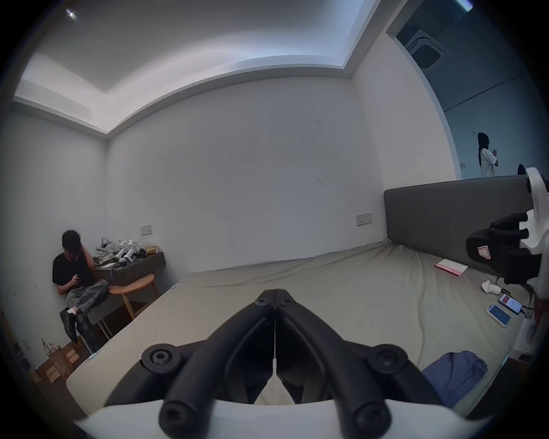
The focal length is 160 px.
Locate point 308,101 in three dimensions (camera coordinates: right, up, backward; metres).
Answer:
(0.332, 1.175, -1.303)

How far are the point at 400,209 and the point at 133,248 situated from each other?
2.352 m

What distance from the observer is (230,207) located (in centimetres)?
136.6

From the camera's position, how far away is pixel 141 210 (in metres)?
1.352

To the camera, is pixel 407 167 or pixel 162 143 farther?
pixel 162 143

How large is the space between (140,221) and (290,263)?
63.56 inches

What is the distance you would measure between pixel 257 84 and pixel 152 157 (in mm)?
1333

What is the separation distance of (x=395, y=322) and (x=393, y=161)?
1.309 m

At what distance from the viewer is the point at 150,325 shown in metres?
0.568

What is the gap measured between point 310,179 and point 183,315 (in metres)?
1.362

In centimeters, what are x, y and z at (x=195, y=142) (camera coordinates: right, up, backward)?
(-75.4, 74.2, -131.8)

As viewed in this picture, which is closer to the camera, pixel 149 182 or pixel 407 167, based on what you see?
pixel 407 167

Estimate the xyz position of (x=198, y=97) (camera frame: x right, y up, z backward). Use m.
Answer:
(-0.807, 1.305, -1.279)

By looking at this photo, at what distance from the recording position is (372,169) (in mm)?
1354

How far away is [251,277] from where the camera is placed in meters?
1.156

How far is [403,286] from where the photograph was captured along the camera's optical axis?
0.620 metres

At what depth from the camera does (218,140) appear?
1.322m

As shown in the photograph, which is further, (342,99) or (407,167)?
(342,99)

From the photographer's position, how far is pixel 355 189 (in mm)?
1368

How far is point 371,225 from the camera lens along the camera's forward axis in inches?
54.81

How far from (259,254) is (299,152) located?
3.188 feet
